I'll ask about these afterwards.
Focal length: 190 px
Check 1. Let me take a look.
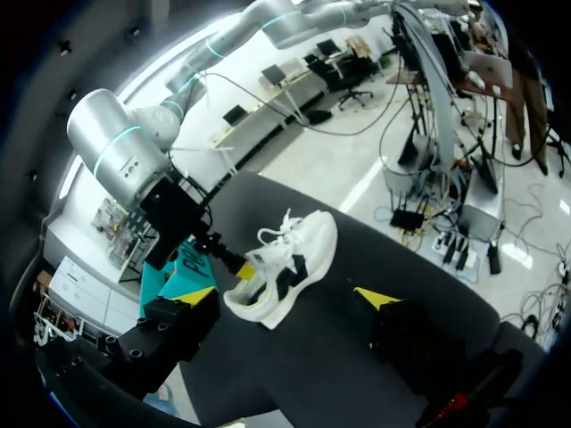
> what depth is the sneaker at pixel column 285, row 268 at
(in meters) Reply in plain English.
The sneaker at pixel column 285, row 268 sits about 0.34 m away.
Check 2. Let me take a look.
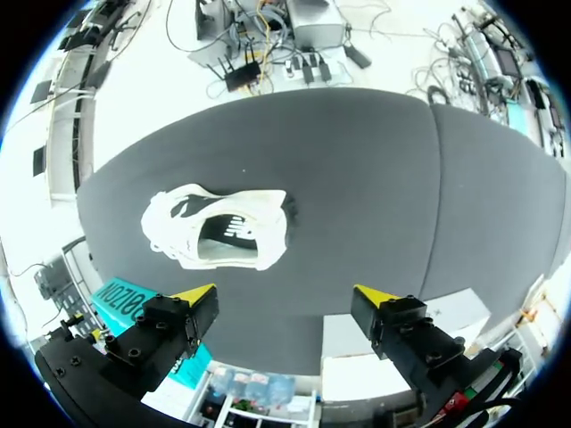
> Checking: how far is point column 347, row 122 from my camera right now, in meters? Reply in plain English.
It's about 0.23 m away.
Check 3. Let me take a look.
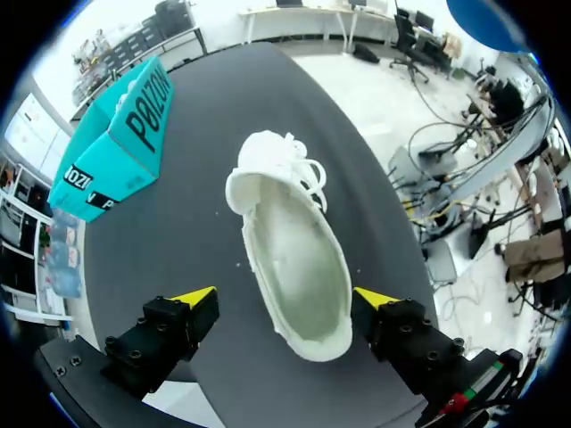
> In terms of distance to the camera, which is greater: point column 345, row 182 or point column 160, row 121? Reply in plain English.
point column 160, row 121
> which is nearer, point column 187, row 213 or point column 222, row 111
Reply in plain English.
Should be point column 187, row 213.
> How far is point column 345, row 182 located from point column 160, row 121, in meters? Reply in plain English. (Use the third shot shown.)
Estimated: 0.43 m.
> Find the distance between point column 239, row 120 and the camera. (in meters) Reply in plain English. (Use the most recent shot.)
It's roughly 0.34 m from the lens.
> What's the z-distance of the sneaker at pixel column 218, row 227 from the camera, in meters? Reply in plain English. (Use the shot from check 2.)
0.27 m or so.
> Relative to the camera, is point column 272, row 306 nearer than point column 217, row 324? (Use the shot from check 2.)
Yes.
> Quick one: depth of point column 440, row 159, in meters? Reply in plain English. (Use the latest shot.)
The camera is 0.76 m from point column 440, row 159.
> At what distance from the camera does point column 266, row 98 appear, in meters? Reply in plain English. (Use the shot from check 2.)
Point column 266, row 98 sits about 0.24 m away.
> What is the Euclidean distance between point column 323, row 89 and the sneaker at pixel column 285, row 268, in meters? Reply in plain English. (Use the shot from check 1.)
That's roughly 4.38 m.
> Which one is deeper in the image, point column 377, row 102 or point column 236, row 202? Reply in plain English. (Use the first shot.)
My answer is point column 377, row 102.
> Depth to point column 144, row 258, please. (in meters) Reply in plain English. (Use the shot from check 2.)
I'd say 0.39 m.
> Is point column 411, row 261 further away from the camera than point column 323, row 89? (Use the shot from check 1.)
No.
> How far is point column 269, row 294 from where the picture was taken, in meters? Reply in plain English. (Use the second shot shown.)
Roughly 0.34 m from the viewpoint.
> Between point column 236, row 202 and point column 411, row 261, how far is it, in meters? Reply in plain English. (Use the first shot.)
I get 0.70 m.
